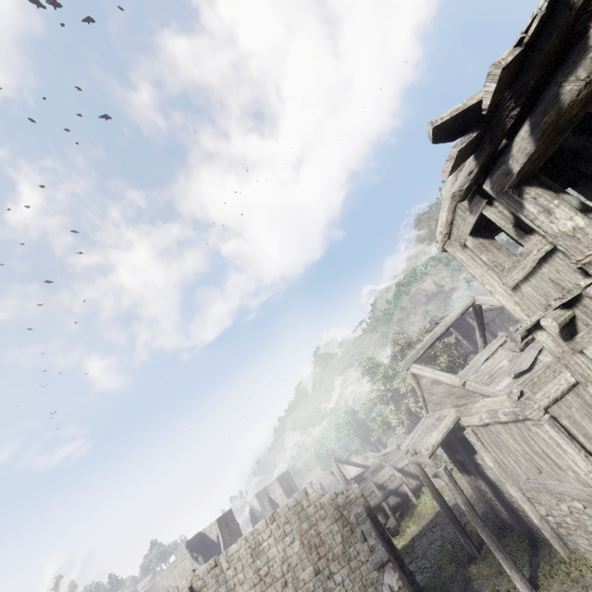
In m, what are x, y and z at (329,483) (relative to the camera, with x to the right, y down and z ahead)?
(8.59, 47.66, 75.31)

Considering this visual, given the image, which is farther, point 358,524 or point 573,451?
point 358,524

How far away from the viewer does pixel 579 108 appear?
3.59 meters

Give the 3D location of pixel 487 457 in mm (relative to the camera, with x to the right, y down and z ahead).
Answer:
(7840, 6625, 12148)

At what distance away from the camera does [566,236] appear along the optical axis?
442 centimetres

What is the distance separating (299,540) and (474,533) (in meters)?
9.79

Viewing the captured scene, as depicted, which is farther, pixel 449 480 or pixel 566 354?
pixel 449 480

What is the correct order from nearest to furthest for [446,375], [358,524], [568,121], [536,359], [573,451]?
1. [568,121]
2. [573,451]
3. [536,359]
4. [446,375]
5. [358,524]

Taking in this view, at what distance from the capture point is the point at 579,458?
7875mm

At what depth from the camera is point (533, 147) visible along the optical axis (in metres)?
4.14

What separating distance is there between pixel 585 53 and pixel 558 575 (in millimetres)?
15457

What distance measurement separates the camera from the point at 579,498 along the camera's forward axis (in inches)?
339

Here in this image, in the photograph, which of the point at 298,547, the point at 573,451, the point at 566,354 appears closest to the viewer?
the point at 566,354

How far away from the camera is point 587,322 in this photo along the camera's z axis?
509cm

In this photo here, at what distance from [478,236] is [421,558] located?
21533mm

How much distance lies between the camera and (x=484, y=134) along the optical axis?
176 inches

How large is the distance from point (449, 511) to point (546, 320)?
15029mm

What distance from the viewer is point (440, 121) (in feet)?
13.5

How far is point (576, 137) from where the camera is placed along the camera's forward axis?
5172 mm

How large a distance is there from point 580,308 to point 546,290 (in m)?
0.56

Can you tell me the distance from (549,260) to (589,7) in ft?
11.3

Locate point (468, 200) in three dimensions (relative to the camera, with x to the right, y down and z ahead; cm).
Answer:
(342, -190, 588)
